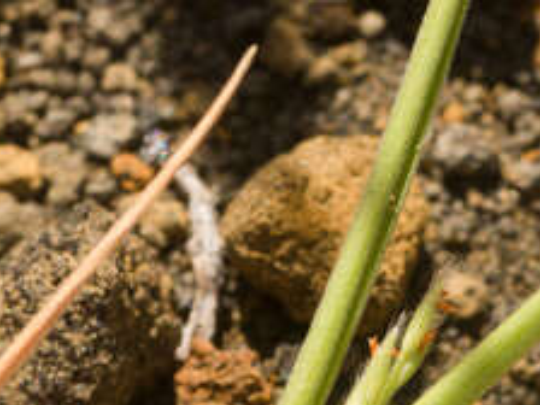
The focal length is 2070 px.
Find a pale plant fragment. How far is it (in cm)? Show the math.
Position in the image: (201, 261)
Opposite edges: (186, 360), (191, 167)
Size in pixels = √((191 - 186)² + (360 - 167)²) = 193 px
Actual size ≈ 1.0 cm
Depth = focal length × actual size / size in pixels = 2070 × 1.0 / 193 = 10.7 cm
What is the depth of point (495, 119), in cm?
11.8
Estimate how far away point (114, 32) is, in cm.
11.8
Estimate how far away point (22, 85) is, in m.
0.117
